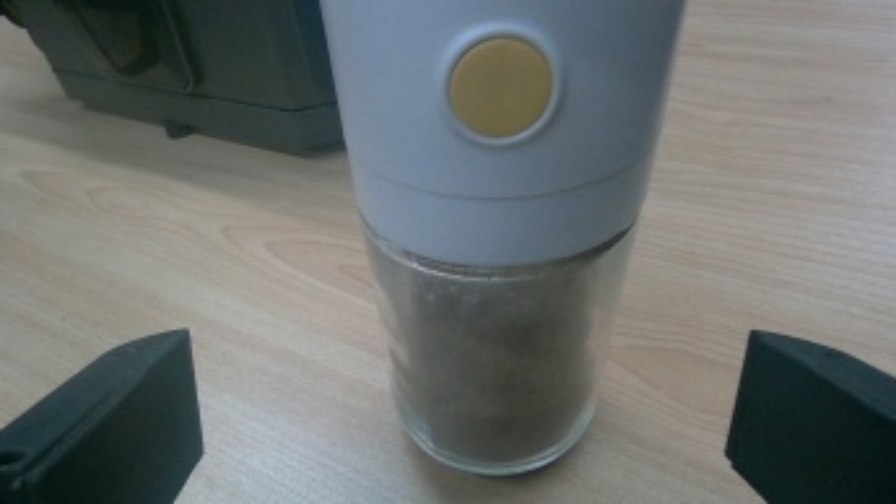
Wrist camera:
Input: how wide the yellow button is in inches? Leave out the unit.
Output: 0.5
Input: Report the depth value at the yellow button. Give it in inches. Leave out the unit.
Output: 2.7
